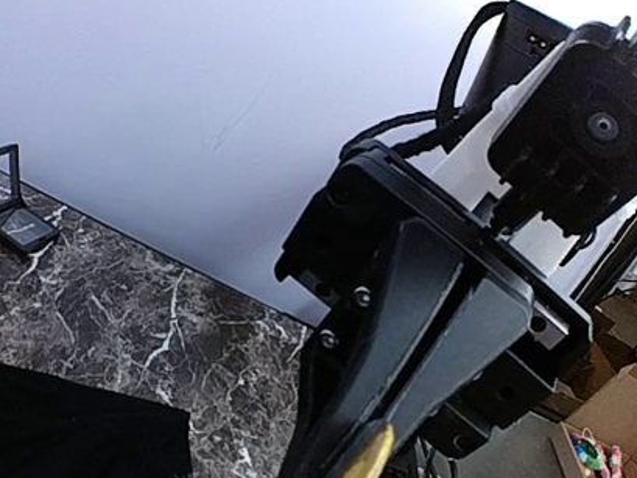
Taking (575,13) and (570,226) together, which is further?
(575,13)

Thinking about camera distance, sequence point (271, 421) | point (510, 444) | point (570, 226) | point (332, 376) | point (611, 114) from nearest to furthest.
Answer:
point (611, 114) → point (570, 226) → point (332, 376) → point (271, 421) → point (510, 444)

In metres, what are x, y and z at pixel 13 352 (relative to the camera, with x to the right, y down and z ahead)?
(-0.255, 0.094, 0.389)

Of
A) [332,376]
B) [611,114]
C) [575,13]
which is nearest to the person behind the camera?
[611,114]

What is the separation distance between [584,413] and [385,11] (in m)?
0.64

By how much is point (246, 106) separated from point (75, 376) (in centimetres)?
38.6

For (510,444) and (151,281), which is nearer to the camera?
(151,281)

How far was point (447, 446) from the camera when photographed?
17.6 cm

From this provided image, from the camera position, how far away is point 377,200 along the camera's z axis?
0.15 meters

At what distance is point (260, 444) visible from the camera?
18.14 inches

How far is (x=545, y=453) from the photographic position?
70.8 cm

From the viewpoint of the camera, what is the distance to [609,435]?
0.75 m

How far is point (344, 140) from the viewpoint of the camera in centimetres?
66.0

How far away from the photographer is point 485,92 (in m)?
0.21

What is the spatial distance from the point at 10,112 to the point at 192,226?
31.5 centimetres

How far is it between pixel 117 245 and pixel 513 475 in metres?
0.58

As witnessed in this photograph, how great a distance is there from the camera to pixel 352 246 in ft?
0.55

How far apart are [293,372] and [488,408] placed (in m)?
0.43

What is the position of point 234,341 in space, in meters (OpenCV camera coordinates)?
(-0.092, 0.112, 0.573)

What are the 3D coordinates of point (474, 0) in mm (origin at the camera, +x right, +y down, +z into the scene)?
(192, -286, 585)

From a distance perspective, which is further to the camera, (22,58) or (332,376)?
(22,58)

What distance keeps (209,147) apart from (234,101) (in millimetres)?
68

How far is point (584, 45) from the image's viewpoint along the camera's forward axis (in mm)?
98
